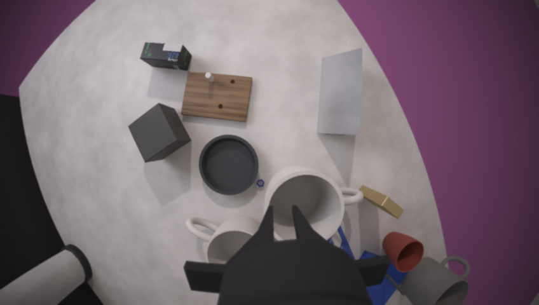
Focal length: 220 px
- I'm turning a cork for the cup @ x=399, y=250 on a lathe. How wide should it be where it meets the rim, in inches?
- 2 inches
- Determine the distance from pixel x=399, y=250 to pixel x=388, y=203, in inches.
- 4 inches
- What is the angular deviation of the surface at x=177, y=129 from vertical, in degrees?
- 0 degrees
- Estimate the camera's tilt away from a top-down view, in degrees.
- 3 degrees
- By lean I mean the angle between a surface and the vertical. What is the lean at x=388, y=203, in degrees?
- 89 degrees
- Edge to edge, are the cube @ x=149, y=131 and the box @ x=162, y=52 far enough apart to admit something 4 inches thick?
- Nope
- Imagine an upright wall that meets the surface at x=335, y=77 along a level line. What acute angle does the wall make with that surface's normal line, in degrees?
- 57 degrees
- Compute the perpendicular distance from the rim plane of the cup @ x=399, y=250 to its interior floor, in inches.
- 2 inches
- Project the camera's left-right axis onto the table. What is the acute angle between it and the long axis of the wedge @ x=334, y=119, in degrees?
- 84 degrees
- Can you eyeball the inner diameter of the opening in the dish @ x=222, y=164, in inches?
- 3 inches
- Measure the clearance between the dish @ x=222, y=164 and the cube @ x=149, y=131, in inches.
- 1 inch
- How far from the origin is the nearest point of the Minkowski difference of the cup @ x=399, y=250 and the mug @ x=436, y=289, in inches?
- 2 inches
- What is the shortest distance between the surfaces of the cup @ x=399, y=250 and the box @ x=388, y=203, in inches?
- 2 inches
